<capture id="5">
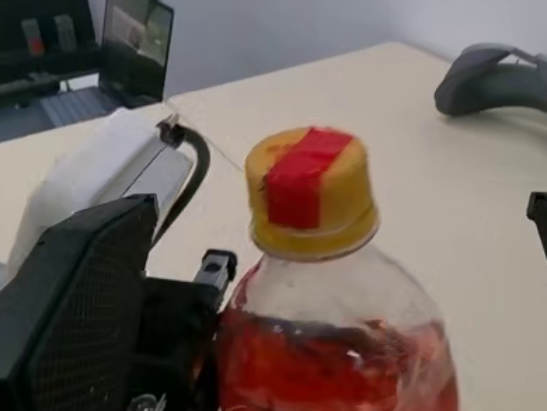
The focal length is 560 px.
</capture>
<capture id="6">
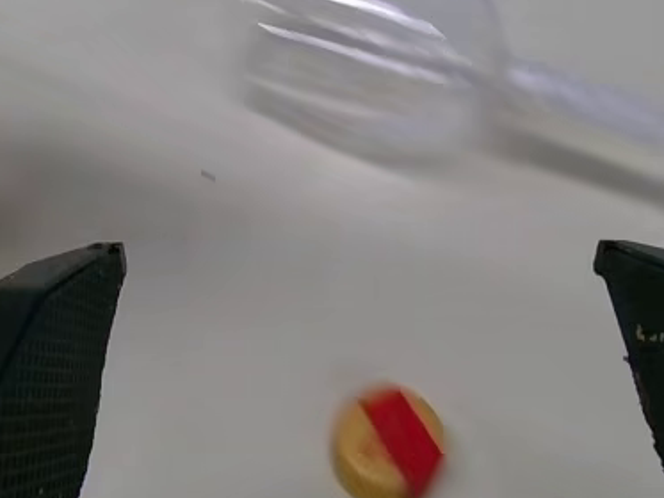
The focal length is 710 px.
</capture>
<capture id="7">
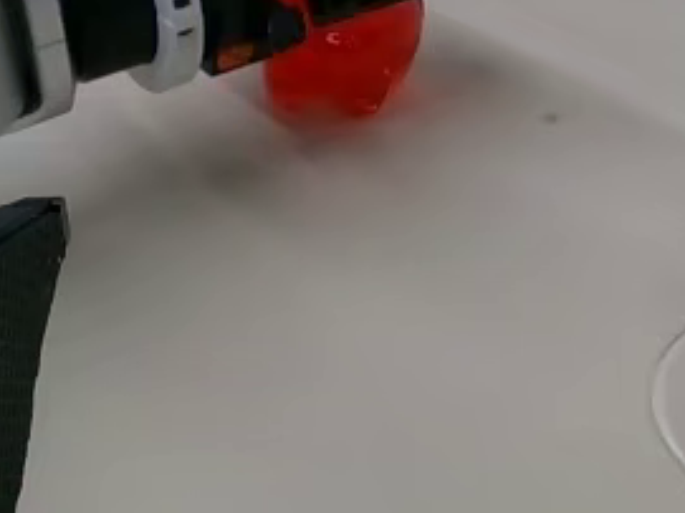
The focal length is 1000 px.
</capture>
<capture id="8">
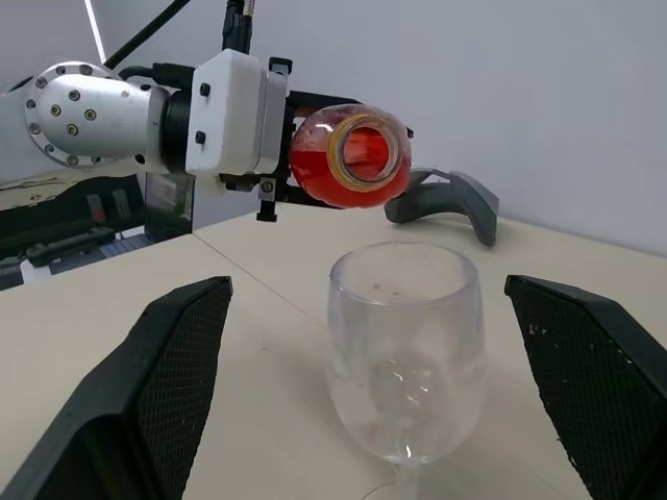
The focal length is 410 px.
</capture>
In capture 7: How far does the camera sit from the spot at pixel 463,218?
317 millimeters

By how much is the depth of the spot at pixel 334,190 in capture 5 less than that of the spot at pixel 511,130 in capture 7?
239 millimeters

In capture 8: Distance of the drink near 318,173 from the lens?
187 millimeters

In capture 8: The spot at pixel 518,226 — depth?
629 millimeters

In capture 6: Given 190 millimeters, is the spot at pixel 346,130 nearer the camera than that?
No

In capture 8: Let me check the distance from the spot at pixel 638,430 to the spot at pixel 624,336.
14 millimeters

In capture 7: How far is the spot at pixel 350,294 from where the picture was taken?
296 millimeters

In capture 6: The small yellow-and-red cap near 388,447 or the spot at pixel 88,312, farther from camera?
The small yellow-and-red cap near 388,447

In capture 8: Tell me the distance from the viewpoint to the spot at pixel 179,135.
221 millimeters

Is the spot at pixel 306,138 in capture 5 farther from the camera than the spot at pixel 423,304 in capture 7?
No

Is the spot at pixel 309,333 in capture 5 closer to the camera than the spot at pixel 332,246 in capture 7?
Yes

